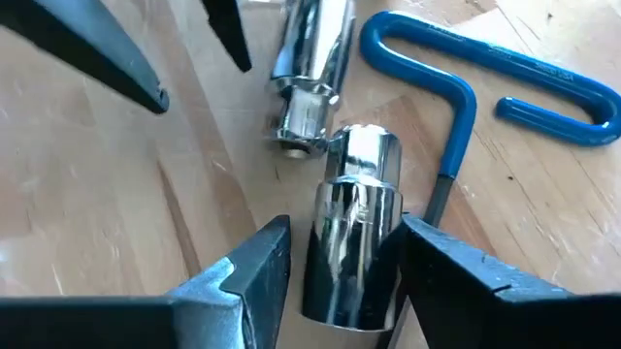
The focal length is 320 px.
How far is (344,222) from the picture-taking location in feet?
0.300

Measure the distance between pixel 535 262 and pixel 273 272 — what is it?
0.094m

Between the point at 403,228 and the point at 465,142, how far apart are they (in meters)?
0.045

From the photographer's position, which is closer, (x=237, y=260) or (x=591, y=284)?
(x=237, y=260)

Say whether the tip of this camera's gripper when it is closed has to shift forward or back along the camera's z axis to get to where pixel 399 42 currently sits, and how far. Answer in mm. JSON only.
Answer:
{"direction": "forward", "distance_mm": 19}

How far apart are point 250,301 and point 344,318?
3.5cm

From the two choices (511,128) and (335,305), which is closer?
(335,305)

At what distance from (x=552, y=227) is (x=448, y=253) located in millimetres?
65

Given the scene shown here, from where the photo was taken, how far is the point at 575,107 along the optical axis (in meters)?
0.123

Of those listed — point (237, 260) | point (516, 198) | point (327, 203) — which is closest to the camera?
point (237, 260)

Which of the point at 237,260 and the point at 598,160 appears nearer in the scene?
the point at 237,260

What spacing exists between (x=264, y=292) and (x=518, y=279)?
54mm

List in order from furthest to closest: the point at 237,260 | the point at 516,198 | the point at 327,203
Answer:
the point at 516,198
the point at 327,203
the point at 237,260

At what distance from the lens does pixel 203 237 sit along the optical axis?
11.5cm

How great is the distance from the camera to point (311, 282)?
0.093m

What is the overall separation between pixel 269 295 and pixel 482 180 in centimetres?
8.9

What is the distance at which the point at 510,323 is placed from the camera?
0.173 feet

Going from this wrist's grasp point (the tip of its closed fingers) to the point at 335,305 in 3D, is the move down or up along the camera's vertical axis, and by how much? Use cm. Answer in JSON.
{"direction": "down", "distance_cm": 1.8}

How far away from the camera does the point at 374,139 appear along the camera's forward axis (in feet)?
0.321

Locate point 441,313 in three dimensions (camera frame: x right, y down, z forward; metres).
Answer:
(0.030, 0.033, 0.075)

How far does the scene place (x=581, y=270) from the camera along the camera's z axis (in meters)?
0.110

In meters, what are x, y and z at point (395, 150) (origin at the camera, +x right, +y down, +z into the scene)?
(0.025, -0.008, 0.101)

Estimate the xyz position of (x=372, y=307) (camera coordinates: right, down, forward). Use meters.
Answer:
(0.016, 0.037, 0.088)

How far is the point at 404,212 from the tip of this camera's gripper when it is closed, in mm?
22

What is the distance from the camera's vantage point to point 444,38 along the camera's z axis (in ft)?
0.407

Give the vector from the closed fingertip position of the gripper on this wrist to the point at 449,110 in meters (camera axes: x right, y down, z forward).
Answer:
(0.042, -0.045, 0.014)

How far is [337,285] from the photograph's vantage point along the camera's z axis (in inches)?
3.50
